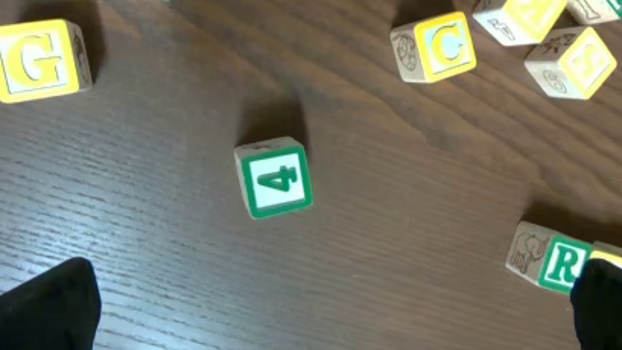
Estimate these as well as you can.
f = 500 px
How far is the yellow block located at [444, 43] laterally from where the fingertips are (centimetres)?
Right by 5.7cm.
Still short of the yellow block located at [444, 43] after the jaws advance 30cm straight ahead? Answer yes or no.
No.
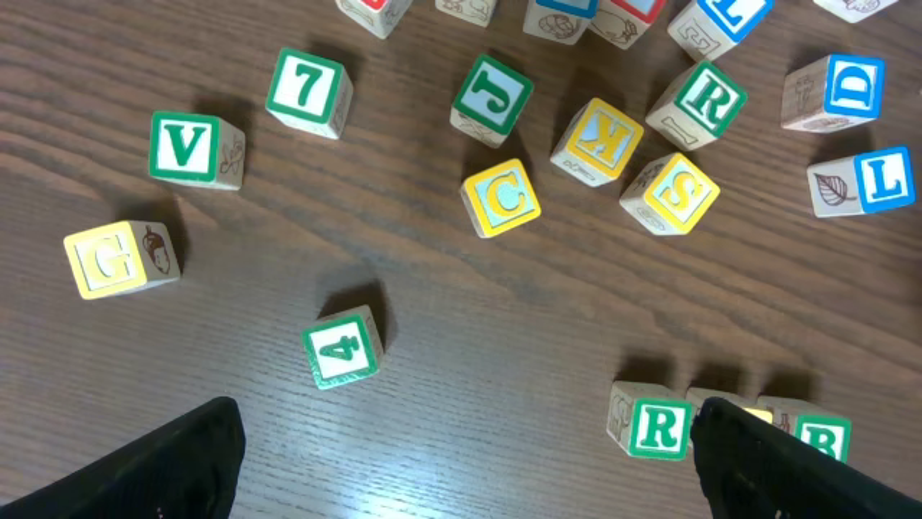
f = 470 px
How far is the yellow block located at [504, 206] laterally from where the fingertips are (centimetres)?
Right by 2.0cm.
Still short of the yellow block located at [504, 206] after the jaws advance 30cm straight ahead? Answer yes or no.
No.
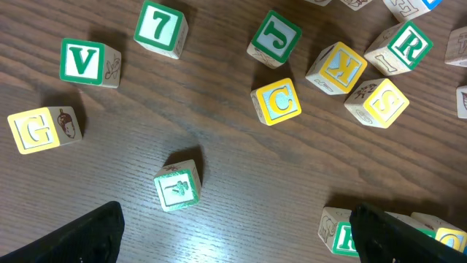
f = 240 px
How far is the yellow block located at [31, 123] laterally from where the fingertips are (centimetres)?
Left by 14.9cm.
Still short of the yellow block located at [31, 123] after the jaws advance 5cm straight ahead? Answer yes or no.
Yes.
